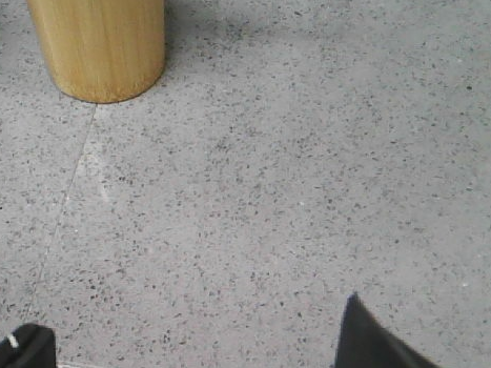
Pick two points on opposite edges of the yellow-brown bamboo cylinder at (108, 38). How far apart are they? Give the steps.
Real size ≈ 7.4 cm
Opposite edges: (39, 38), (163, 38)
Size in pixels = 163 - 39 = 124 px
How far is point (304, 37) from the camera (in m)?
0.365
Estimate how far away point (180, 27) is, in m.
0.372
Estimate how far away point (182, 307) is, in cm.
26.5
